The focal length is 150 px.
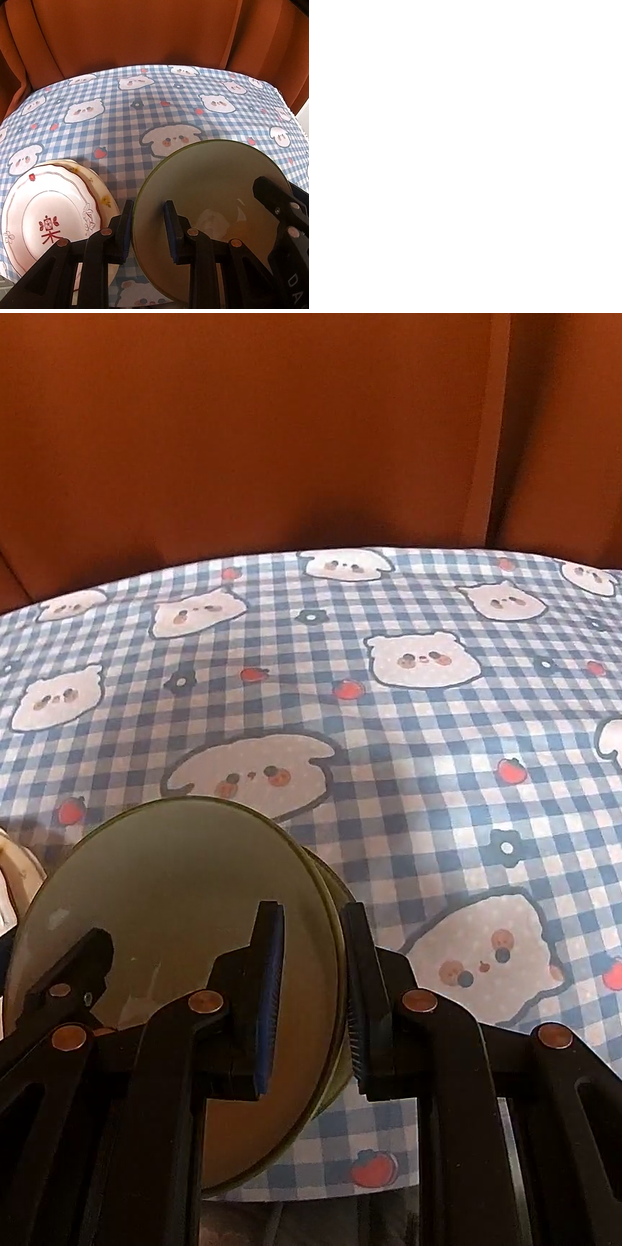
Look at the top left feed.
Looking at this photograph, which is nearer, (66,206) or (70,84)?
(66,206)

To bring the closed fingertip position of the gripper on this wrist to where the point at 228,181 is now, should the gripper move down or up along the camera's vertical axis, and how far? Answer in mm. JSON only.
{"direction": "up", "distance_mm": 21}

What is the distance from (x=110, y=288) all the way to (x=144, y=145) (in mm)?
237

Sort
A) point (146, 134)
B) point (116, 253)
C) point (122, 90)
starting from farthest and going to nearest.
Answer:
point (122, 90) → point (146, 134) → point (116, 253)

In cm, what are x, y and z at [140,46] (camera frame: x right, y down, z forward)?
(-3.9, -34.4, 37.1)

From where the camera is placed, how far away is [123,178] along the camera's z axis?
0.22 metres

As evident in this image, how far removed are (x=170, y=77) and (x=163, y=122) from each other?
0.20 meters

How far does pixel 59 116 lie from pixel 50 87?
0.683ft

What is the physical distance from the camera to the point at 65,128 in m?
0.27

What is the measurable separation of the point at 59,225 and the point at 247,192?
0.747 ft

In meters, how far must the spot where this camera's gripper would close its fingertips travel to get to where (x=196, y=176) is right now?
0.05

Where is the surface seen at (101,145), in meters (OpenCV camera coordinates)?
(-0.096, -0.018, 0.254)

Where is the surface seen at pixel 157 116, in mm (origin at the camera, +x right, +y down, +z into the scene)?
(7, -78, 299)

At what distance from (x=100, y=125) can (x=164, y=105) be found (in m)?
0.15

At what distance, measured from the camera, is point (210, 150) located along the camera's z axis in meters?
0.12

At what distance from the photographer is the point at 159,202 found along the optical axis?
113 mm

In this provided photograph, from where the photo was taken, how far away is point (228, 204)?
126 mm

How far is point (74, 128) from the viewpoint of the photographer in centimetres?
27.4

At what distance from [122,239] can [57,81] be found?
22.03 inches

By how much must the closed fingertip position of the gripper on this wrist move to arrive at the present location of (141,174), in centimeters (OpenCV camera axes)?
(-1.5, -1.4, 10.0)

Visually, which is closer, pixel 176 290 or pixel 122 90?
pixel 176 290

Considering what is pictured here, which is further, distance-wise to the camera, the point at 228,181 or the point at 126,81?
the point at 126,81

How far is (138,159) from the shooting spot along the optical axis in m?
0.24

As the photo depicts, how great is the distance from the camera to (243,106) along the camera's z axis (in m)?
0.36

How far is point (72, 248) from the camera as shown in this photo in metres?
0.06

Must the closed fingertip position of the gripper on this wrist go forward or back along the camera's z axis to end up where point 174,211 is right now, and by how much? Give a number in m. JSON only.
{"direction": "back", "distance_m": 0.029}

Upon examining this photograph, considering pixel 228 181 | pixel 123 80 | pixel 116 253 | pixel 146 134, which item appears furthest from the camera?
pixel 123 80
